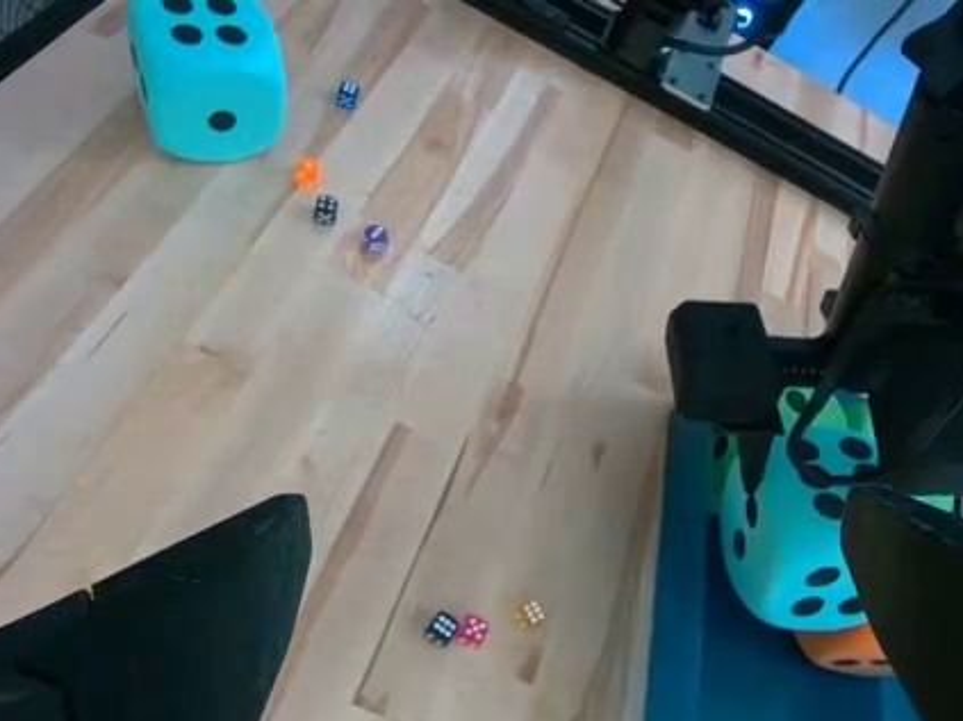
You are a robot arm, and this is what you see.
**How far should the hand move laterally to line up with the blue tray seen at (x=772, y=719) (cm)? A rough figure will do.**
Right 14 centimeters.

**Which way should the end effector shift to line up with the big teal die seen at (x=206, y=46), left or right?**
Left.

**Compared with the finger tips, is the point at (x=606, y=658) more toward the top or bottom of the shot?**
Bottom.

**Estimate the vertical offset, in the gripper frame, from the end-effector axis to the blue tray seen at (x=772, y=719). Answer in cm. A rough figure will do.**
Down 28 centimeters.

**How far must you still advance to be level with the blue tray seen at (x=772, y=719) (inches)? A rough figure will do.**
10 inches.

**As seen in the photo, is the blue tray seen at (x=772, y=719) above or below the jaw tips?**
Below.

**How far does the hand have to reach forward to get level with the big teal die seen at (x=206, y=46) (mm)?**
381 millimeters.

